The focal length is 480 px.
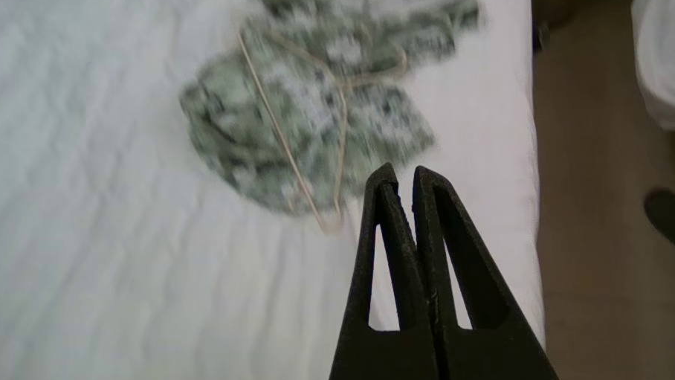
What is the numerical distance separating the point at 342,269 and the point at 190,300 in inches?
7.02

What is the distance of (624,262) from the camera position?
1117 mm

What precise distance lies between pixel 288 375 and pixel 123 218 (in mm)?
302

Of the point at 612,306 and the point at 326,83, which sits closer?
the point at 326,83

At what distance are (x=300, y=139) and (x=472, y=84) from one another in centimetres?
27.4

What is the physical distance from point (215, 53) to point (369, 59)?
265 mm

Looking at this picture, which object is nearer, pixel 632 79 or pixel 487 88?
pixel 487 88

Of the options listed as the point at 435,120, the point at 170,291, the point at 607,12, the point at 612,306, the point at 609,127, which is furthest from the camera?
the point at 607,12

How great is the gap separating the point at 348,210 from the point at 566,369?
2.434 feet

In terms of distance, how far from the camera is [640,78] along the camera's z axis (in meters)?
1.000

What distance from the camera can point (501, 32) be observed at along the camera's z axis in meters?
0.771

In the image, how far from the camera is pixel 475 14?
76.4 cm

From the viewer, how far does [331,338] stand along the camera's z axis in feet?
1.720

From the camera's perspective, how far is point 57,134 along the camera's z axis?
723mm

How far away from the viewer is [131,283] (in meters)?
0.583

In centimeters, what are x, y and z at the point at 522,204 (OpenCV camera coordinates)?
(24.2, 1.9, 60.6)

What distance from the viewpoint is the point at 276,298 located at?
1.817 feet

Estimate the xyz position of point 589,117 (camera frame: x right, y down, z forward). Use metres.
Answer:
(0.736, -0.211, 1.342)

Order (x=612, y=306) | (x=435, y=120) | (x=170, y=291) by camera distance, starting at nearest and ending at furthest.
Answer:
(x=170, y=291)
(x=435, y=120)
(x=612, y=306)

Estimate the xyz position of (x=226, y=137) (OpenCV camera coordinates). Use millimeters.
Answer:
(-143, -68, 635)

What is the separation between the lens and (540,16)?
1525 millimetres

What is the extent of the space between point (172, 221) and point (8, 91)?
389 mm
